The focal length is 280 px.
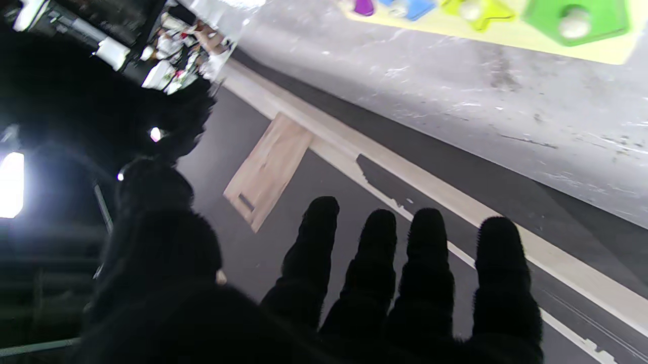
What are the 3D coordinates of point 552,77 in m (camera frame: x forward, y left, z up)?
(0.200, -0.165, 0.073)

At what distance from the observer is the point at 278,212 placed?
0.72 meters

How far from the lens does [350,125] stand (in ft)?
2.17

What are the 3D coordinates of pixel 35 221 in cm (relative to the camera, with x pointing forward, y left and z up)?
(214.1, 229.4, -34.5)

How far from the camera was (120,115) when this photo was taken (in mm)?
237

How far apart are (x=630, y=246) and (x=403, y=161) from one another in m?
0.35

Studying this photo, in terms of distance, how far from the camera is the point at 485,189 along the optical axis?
1.552 ft

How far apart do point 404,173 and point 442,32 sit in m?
0.36

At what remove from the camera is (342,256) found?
1.950ft

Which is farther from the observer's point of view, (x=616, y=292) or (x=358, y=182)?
(x=358, y=182)

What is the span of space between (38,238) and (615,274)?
10.587 feet

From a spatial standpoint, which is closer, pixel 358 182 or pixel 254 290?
pixel 358 182

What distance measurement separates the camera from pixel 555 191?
41.5cm

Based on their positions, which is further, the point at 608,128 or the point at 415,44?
the point at 415,44

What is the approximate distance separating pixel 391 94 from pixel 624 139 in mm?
287

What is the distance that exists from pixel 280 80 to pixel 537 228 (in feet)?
2.41

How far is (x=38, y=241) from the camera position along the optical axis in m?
2.15

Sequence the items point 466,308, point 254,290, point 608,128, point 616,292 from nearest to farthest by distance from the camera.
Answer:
point 608,128
point 616,292
point 466,308
point 254,290

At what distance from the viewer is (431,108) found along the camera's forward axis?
1.327 feet

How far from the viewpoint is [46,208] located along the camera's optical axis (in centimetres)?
219.6

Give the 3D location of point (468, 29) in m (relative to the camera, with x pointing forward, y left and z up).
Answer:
(0.198, -0.102, 0.107)

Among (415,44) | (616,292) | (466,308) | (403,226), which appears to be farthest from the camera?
(403,226)

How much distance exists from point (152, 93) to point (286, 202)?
0.48 m
